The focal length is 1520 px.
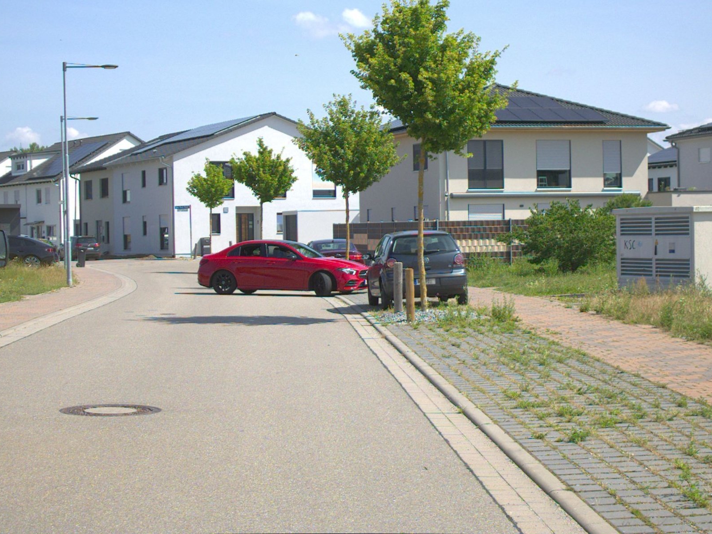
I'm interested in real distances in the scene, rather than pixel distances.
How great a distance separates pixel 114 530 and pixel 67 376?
814 centimetres

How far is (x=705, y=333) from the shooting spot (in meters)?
19.3

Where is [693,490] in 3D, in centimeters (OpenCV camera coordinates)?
(191, 126, 867)

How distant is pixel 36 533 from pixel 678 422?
5.58m

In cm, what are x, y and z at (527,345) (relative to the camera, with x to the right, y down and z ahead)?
(212, 96, 1893)

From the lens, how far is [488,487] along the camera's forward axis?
30.4ft

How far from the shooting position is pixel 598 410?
12.6m

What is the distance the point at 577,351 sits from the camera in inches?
708

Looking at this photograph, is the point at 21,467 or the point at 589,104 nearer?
the point at 21,467

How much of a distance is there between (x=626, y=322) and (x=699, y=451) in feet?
41.0

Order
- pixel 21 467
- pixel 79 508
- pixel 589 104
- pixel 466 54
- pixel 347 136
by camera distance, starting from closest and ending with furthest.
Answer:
pixel 79 508 → pixel 21 467 → pixel 466 54 → pixel 347 136 → pixel 589 104

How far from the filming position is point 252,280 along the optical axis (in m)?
39.0

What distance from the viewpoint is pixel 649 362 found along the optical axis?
16574 millimetres

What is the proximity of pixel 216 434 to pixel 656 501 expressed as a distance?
3997 mm

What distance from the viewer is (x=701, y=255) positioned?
28799 millimetres

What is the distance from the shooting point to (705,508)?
8289mm

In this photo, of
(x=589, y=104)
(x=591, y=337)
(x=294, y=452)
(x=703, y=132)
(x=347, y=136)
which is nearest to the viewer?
(x=294, y=452)

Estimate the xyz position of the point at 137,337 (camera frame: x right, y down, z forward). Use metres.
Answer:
(-3.12, 1.00, 21.72)

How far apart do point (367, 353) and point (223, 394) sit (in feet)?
17.2

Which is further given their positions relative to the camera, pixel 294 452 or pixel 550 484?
pixel 294 452

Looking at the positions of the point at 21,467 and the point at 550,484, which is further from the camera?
the point at 21,467

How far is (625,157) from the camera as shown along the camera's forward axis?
6744 cm

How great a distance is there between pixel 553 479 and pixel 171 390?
597cm
